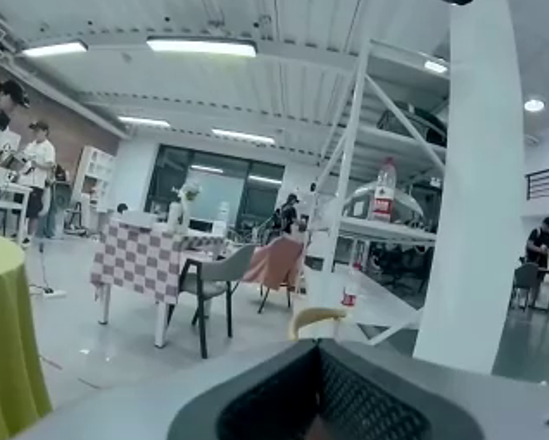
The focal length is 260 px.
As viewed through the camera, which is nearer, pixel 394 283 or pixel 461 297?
pixel 461 297

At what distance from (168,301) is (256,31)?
2.69 metres

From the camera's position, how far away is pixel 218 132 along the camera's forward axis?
479.7cm

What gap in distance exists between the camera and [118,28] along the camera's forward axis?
2.60 meters

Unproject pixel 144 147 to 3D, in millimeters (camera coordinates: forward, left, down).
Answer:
(5077, 2699, -1464)

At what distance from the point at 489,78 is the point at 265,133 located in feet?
13.85

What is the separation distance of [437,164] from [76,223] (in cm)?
637.4

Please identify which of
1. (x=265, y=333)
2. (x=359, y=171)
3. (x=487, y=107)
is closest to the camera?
(x=487, y=107)

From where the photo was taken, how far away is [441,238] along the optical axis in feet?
3.12

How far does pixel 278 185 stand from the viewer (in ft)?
16.48

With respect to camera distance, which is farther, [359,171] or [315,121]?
[315,121]

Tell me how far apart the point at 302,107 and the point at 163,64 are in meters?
2.21

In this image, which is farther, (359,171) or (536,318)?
(536,318)

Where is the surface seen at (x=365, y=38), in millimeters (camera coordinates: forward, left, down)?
(1063, -420, -892)

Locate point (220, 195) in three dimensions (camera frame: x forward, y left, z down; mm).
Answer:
(5109, 1071, -471)

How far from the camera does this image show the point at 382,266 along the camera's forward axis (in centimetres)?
439.5

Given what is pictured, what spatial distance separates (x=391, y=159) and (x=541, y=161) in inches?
315.05

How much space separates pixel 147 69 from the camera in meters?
3.56

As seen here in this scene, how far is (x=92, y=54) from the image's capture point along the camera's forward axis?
319.7cm

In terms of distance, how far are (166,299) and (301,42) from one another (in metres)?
2.72

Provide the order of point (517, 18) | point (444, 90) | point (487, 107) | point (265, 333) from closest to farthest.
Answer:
1. point (487, 107)
2. point (444, 90)
3. point (265, 333)
4. point (517, 18)

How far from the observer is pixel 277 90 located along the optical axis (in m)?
3.60

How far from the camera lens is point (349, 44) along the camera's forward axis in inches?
89.93
